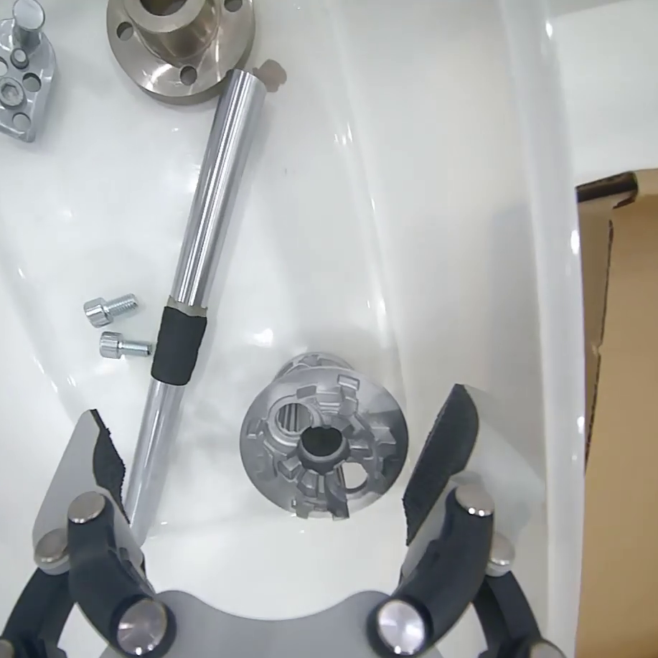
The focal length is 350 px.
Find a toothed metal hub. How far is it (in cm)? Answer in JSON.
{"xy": [322, 437], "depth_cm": 11.3}
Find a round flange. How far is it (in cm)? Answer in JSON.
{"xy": [179, 47], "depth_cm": 11.8}
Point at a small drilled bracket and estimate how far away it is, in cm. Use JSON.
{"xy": [9, 102], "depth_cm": 12.8}
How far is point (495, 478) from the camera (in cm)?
8.1
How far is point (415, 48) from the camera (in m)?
0.13
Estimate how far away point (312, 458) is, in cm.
11.3
